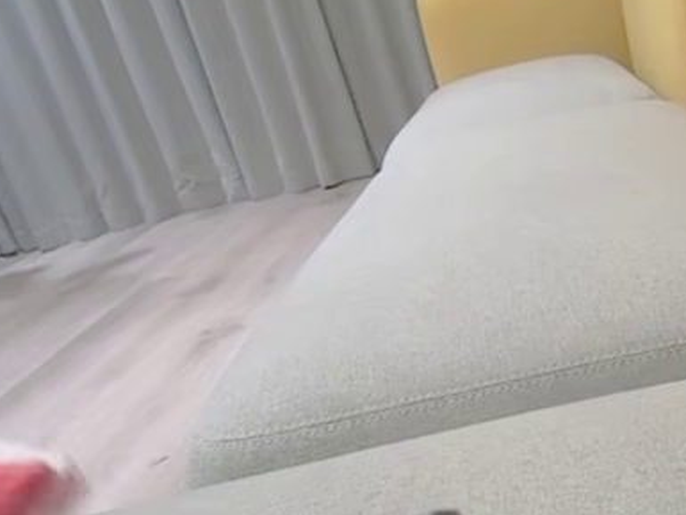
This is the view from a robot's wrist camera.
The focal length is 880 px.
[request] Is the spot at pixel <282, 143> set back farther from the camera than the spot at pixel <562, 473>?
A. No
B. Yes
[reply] B
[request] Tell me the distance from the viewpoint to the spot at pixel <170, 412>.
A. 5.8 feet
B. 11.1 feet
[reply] A
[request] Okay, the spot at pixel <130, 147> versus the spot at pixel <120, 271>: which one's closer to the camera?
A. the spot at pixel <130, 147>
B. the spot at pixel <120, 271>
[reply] B
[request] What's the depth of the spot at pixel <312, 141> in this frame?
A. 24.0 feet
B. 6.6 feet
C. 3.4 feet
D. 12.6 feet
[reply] D
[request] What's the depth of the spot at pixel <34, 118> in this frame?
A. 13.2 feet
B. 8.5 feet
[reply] A
